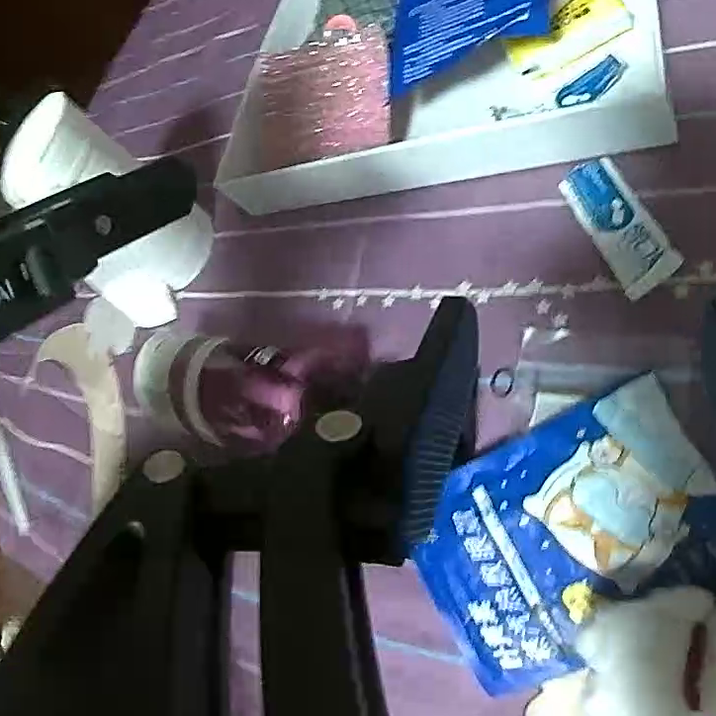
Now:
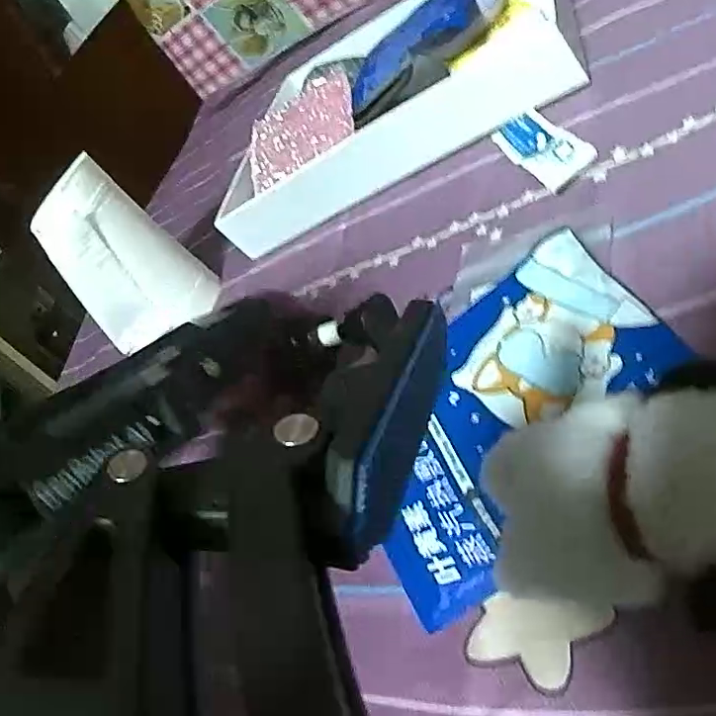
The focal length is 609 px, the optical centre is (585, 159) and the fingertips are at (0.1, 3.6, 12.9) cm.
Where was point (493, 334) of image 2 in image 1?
[567, 469]
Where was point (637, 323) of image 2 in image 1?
[706, 493]
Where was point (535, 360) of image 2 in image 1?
[608, 507]
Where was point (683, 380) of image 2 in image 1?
out of view
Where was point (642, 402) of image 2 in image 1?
out of view
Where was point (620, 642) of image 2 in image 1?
out of view
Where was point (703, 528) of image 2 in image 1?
out of view
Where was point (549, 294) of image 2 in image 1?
[627, 444]
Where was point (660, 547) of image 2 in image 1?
[715, 708]
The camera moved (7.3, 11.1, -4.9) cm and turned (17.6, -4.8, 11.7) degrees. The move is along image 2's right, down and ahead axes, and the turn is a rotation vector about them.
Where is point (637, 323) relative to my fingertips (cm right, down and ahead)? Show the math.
Same point in image 1: (706, 493)
Lens distortion: too large to triangulate
Depth ≈ 19.6 cm
Right of the camera = (x - centre x) · depth / focal length = (637 - 585) · 19.6 / 609 = 1.7 cm
Down from the camera = (y - centre y) · depth / focal length = (323 - 159) · 19.6 / 609 = 5.3 cm
Offset = (right, down, depth) - fingertips = (1.7, 5.3, 19.6) - (0.1, 3.6, 12.9) = (1.6, 1.7, 6.7) cm
Is that point where the fingertips would close? no
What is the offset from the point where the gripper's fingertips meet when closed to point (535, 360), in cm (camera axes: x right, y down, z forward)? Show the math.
Same point in image 1: (608, 507)
Lens distortion: too large to triangulate
Depth ≈ 20.1 cm
Right of the camera ≈ -1.7 cm
Down from the camera ≈ 6.9 cm
Offset = (right, down, depth) - fingertips = (-1.7, 6.9, 20.1) - (0.1, 3.6, 12.9) = (-1.8, 3.3, 7.2) cm
Is that point where the fingertips would close? no
